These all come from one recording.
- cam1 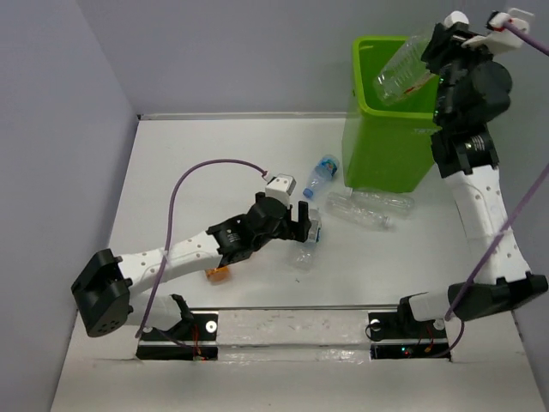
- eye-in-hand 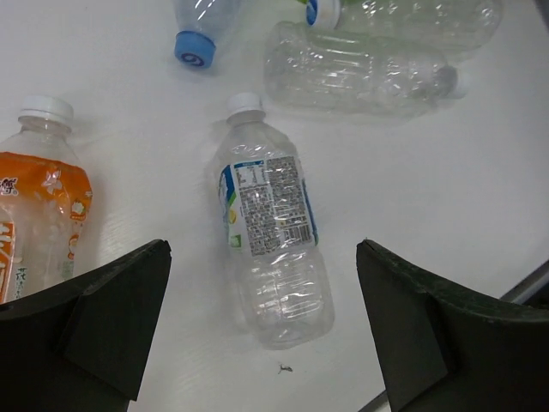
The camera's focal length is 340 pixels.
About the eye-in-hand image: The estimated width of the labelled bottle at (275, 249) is 7 cm.
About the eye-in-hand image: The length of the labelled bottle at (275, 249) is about 20 cm.
